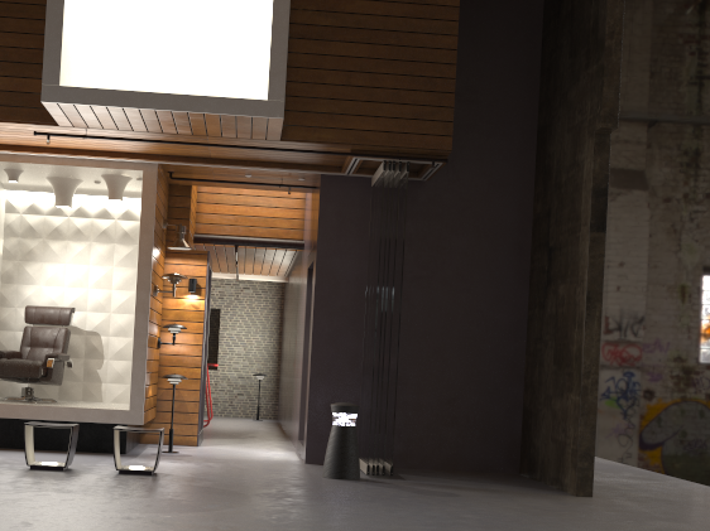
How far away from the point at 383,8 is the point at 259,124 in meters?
1.80

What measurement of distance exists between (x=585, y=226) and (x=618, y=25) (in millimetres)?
1739

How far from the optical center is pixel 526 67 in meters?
12.1

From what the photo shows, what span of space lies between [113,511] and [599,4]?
244 inches

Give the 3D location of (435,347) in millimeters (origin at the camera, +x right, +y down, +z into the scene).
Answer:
(839, 864, 11743)

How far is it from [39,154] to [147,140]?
5.18ft

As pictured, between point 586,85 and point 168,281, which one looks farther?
point 168,281

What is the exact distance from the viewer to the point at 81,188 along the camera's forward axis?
506 inches

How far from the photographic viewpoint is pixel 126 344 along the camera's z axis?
12924mm

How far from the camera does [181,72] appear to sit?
36.4 feet

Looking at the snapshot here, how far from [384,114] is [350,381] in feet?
9.40

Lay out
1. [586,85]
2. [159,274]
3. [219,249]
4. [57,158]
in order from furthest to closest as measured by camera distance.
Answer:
[219,249] → [159,274] → [57,158] → [586,85]

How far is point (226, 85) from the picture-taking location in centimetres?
1113

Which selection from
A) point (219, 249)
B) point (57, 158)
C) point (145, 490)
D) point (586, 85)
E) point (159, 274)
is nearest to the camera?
point (145, 490)

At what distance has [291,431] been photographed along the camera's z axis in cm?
1494

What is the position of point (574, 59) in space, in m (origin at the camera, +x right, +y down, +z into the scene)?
(2.07, -1.94, 10.86)

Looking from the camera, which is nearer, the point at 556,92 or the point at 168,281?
the point at 556,92

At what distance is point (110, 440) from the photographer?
11365mm

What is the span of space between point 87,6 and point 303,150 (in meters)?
2.44

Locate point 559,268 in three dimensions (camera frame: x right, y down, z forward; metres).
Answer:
(1.95, 0.03, 10.82)

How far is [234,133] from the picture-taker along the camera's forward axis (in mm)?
10101

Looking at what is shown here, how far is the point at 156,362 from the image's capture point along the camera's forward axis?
12549 mm
